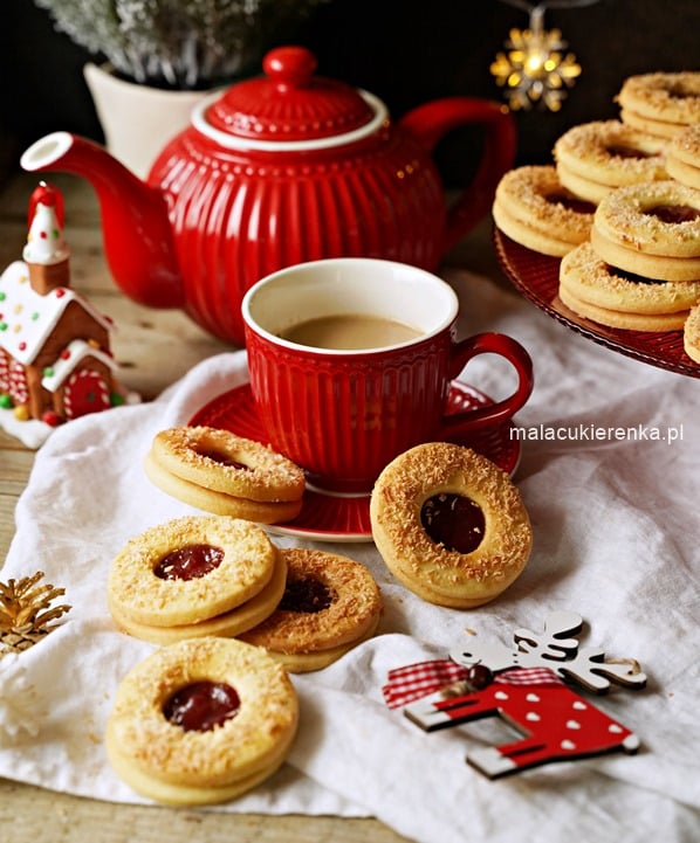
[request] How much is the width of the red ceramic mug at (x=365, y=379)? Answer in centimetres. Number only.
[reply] 12.1
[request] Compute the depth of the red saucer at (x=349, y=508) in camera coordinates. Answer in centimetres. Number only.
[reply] 75.6
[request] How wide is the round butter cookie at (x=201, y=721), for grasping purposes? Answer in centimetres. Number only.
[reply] 7.0
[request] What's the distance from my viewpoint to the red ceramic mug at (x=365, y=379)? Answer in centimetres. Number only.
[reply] 73.2
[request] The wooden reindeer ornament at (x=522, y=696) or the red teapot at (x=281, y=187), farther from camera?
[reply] red teapot
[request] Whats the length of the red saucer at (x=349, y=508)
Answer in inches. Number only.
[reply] 5.7
